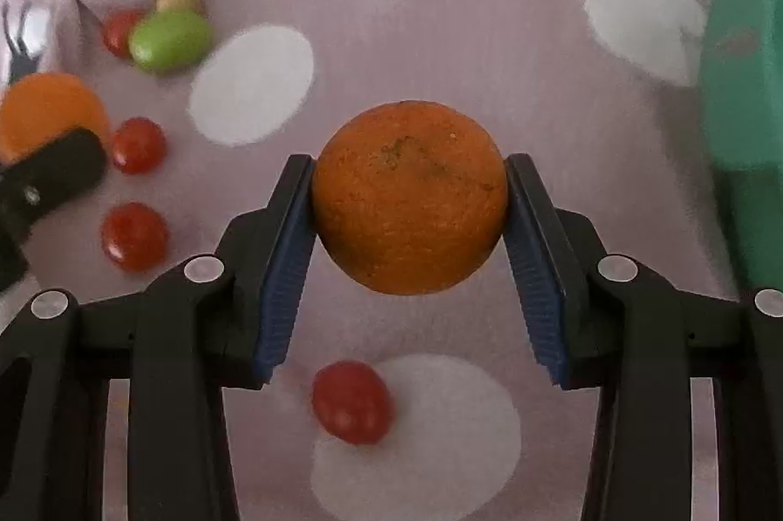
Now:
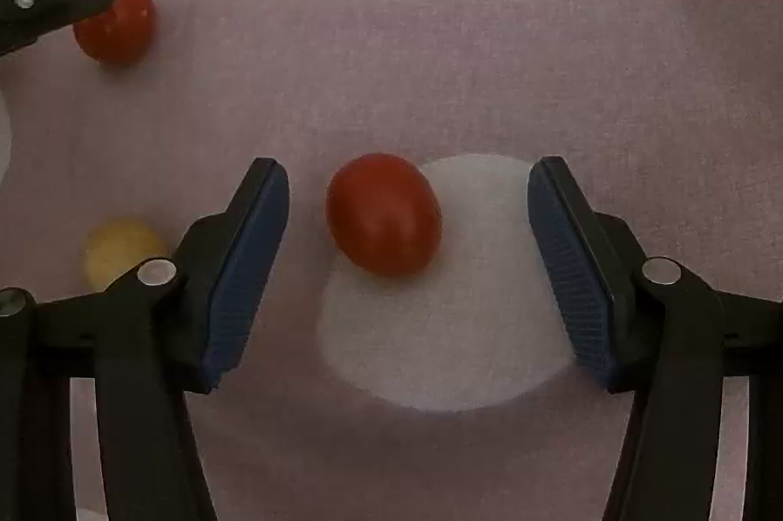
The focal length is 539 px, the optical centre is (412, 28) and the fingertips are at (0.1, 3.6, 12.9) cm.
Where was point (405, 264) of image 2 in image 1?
[369, 435]
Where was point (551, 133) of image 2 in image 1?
[478, 339]
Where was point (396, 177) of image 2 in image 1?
[360, 376]
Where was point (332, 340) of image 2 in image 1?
[319, 486]
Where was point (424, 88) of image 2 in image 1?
[382, 304]
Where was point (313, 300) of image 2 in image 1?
[304, 458]
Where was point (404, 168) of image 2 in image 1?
[366, 370]
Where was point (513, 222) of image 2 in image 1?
[445, 404]
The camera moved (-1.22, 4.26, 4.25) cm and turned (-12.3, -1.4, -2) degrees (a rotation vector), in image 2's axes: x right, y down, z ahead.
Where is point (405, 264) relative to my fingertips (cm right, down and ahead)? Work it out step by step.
Match in image 1: (369, 435)
Lens distortion: too large to triangulate
Depth by eye ~ 10.9 cm
Right of the camera ~ -0.1 cm
Down from the camera ~ 5.1 cm
Offset = (right, down, depth) - fingertips = (-0.1, 5.1, 10.9) - (0.1, 3.6, 12.9) = (-0.2, 1.5, -2.0) cm
If I closed now, would that point be between the fingertips? yes
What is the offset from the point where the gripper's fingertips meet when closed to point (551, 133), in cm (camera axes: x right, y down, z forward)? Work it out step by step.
Match in image 1: (478, 339)
Lens distortion: significant, but it mostly cancels in the depth
With the camera's turn undone = (478, 339) rotated by (12.3, 1.4, 2) degrees = (477, 203)
Disparity in x = 477 - 551 = -74 px
Pixels from centre = 477 - 412 = 65 px
Depth = (focal length * move right - pixels from centre * move ahead) / disparity = (539 * (-1.22) - 65 * 4.25) / (-74) = (-657.58 - 276.25) / (-74) = -933.83 / (-74) = 12.6 cm
Right of the camera ~ 3.4 cm
Down from the camera ~ 2.5 cm
Offset = (right, down, depth) - fingertips = (3.4, 2.5, 12.6) - (0.1, 3.6, 12.9) = (3.3, -1.1, -0.3) cm
If I closed now, would that point be between the fingertips? maybe
